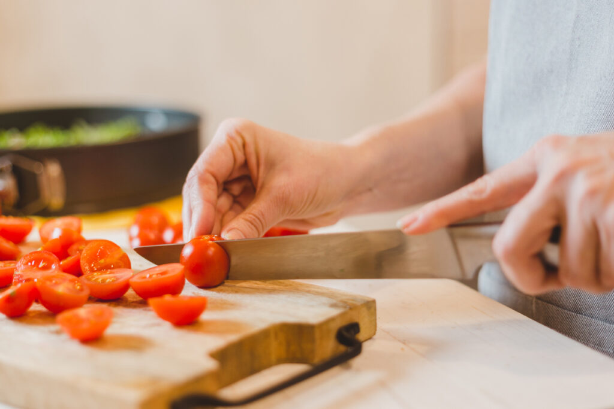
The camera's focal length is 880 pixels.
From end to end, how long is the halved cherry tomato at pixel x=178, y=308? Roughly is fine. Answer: 3 cm
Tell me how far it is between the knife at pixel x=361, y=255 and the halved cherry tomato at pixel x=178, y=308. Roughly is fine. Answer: 13 cm
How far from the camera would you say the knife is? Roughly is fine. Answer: 57 cm
